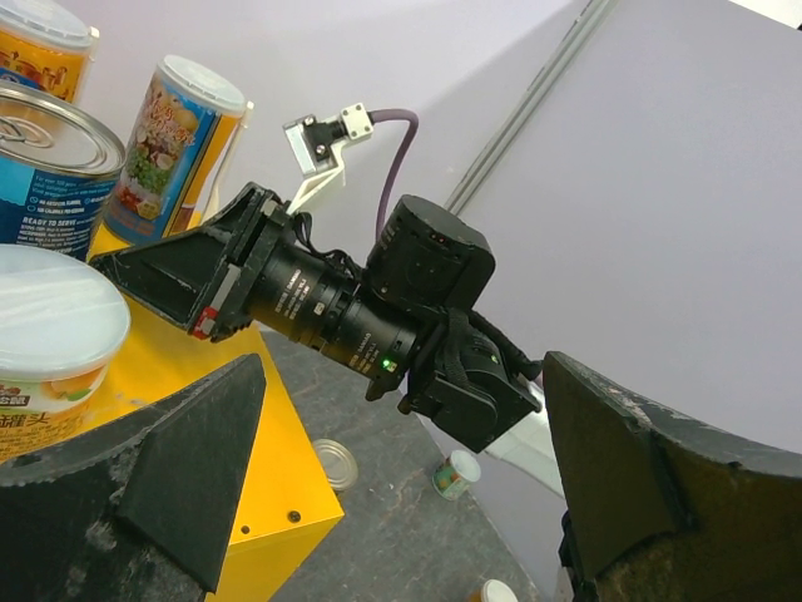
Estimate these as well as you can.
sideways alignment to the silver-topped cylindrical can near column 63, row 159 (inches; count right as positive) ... -6.9
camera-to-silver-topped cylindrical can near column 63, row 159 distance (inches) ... 9.9
